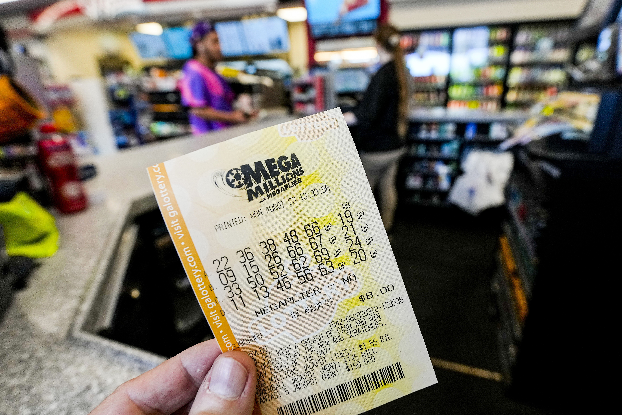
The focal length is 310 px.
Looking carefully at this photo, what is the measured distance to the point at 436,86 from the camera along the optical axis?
5.73 m

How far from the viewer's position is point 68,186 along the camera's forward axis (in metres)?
1.30

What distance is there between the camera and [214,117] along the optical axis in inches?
94.6

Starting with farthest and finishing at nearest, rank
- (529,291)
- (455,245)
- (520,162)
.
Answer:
(455,245) → (520,162) → (529,291)

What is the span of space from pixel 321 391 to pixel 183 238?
0.30 metres

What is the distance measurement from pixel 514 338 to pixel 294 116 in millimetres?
3015

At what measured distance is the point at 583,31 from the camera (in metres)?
1.93

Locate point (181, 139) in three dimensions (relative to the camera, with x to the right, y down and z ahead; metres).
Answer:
(-1.15, -0.60, 2.78)

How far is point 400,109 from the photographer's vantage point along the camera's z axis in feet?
9.04

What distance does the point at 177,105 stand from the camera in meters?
7.39

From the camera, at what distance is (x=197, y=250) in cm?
41

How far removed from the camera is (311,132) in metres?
0.43

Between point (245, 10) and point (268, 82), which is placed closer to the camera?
point (268, 82)

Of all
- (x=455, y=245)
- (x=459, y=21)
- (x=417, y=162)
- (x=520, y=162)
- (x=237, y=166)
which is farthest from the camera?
(x=459, y=21)

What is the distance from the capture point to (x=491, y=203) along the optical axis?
12.0 feet

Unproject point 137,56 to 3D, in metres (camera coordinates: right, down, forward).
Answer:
(-5.17, -4.51, 9.36)

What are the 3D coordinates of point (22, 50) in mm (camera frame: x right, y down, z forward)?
(-2087, -1136, 2262)

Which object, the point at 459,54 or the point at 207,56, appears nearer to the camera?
the point at 207,56

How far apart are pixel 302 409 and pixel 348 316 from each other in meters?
0.16

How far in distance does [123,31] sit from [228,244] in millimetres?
11317

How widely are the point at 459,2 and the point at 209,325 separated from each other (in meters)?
6.65

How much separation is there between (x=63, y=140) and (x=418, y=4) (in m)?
5.99

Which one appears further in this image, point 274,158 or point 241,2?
point 241,2
